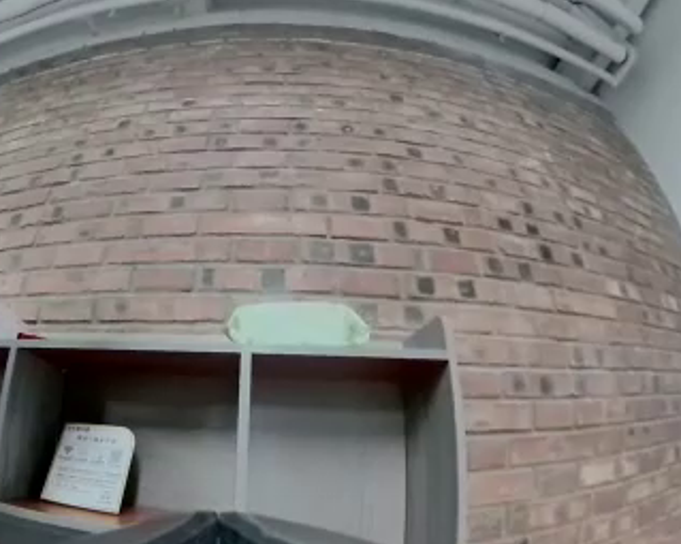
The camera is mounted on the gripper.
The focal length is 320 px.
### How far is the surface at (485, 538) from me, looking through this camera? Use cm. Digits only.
43.7

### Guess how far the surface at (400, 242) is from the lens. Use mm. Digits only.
676

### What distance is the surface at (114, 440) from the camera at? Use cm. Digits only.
30.5

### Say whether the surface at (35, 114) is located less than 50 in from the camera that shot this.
Yes

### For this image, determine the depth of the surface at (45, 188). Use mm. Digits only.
564

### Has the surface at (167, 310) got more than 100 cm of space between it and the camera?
No

